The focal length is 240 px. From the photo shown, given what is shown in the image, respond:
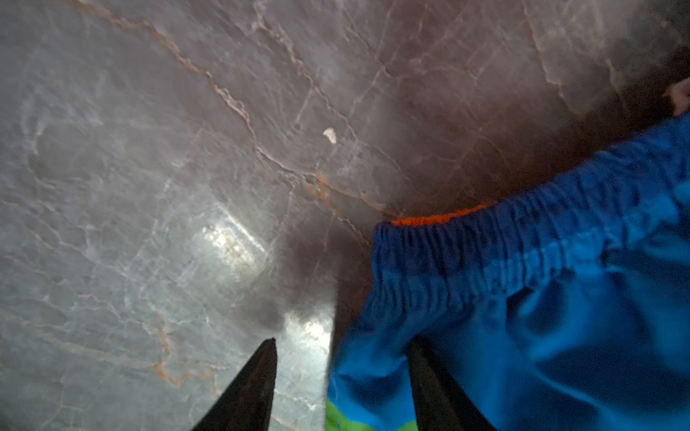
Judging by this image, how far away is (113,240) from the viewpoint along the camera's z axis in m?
0.094

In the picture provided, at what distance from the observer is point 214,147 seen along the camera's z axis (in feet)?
0.297

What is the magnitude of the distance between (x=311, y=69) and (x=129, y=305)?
114 millimetres

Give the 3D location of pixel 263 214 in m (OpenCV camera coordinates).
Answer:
(-0.032, 0.000, 0.097)

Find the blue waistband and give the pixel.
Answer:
(523, 239)

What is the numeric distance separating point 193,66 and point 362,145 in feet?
0.214

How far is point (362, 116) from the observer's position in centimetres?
9.3

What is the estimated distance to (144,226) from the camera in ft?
0.308

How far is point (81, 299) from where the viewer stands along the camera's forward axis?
0.097 metres

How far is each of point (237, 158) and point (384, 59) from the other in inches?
2.56

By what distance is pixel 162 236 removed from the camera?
9.5 centimetres

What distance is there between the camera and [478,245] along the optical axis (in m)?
0.093

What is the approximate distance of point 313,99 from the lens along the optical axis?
0.091 m

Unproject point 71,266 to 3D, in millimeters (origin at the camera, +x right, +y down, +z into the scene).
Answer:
(-105, 19, 94)

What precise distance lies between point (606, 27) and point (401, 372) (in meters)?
0.153
